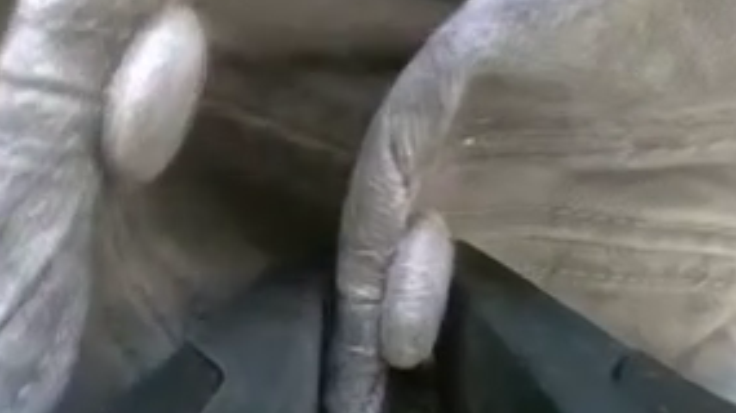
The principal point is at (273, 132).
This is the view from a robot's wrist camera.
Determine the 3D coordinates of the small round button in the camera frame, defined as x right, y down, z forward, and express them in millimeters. 15, 16, 87
